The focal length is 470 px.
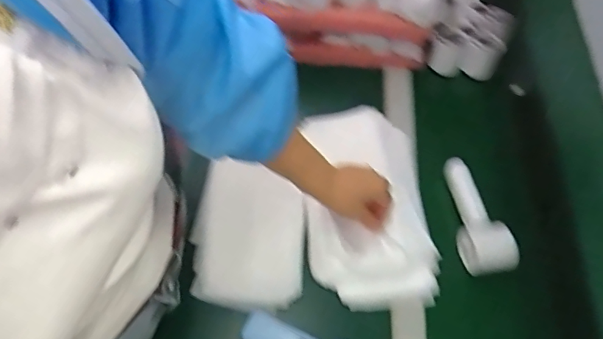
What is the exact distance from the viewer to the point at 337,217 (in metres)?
0.61

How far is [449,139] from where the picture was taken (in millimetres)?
818

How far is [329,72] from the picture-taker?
76.5 cm

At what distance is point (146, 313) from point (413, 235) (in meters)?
0.34

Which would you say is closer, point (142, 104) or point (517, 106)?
point (142, 104)

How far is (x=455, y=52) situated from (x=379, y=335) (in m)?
0.47

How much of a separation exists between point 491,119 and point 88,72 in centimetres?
68.1

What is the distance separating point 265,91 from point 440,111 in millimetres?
482

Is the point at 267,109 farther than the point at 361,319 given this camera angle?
No

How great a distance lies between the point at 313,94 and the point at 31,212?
0.55 m

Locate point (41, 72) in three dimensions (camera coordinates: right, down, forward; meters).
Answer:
(-0.116, -0.044, 0.216)

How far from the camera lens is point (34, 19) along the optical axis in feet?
0.71

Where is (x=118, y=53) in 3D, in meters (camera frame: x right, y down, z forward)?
(-0.101, -0.065, 0.267)

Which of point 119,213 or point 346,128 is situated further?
point 346,128

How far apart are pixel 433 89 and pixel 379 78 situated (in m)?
0.12

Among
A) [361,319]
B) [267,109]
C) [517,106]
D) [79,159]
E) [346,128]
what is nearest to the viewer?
[79,159]

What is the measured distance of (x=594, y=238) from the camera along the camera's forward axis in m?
0.68

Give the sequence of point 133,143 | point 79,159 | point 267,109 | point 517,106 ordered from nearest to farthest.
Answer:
point 79,159 → point 133,143 → point 267,109 → point 517,106

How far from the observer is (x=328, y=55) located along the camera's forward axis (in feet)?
2.61

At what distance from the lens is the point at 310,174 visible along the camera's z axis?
536mm

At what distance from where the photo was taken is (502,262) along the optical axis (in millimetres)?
610

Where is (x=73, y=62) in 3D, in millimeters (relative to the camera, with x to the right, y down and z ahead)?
(-115, -54, 244)

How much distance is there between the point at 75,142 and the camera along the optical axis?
25.0 centimetres
